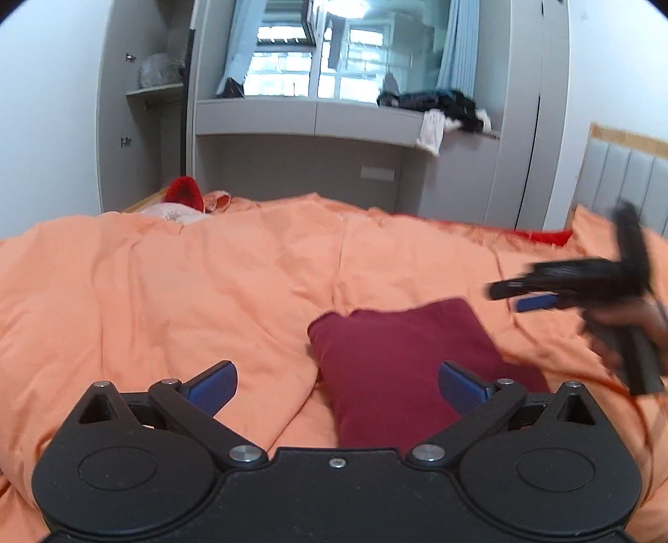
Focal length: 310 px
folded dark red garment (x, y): (401,359)
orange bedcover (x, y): (188,284)
